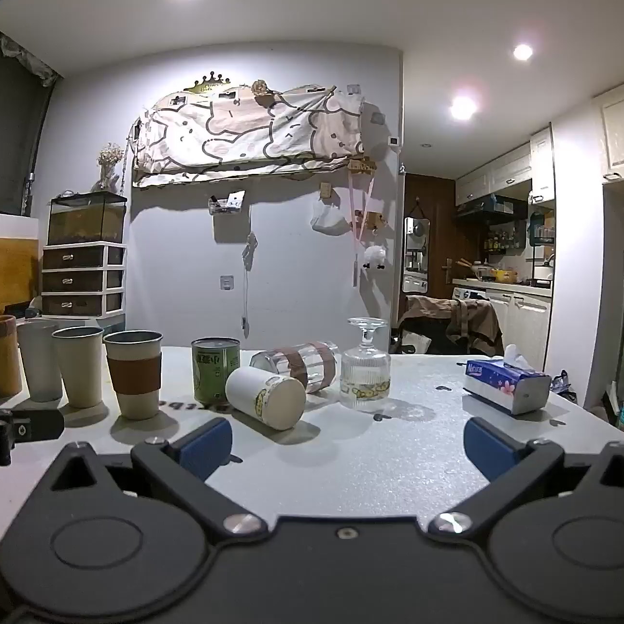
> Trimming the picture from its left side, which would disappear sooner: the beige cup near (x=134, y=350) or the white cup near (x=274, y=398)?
The beige cup
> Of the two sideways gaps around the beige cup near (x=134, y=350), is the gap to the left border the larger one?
No
